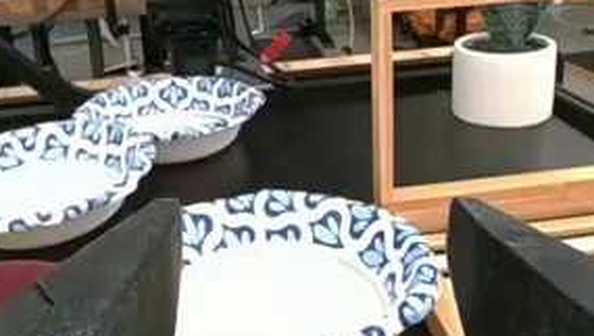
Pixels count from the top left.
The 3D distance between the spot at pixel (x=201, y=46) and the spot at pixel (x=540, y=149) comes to 0.364 metres.
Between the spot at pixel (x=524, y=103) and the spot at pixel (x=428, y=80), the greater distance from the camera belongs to the spot at pixel (x=428, y=80).
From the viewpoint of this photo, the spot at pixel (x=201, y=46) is 0.741 metres away.
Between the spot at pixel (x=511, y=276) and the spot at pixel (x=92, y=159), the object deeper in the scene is the spot at pixel (x=92, y=159).
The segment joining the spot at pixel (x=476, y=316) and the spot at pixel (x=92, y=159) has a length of 0.563 metres.
